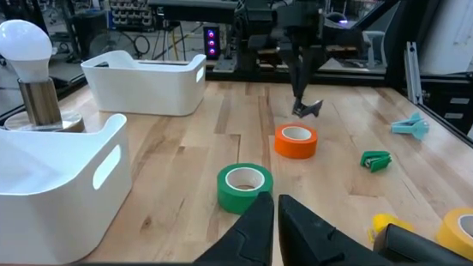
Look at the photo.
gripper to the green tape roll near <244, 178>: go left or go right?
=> left
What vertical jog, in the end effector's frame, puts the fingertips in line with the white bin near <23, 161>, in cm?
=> 5.6 cm down
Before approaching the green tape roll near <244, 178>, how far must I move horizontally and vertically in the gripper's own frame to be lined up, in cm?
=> 1.7 cm to the left; 7.7 cm down
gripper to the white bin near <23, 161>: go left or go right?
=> left
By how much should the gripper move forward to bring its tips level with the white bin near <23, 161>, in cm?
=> 19.4 cm
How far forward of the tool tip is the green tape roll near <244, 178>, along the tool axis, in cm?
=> 19.7 cm
